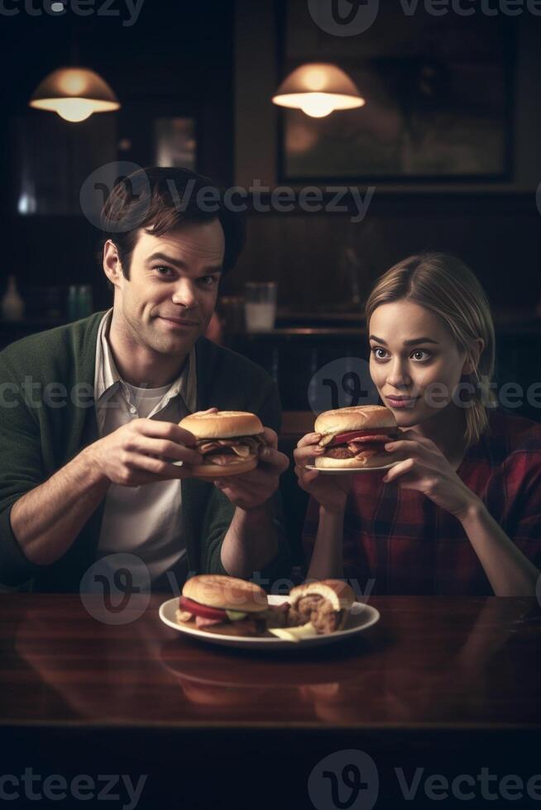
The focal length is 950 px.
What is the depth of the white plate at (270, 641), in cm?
123.8
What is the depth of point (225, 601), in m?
1.270
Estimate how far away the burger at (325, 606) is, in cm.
130.6
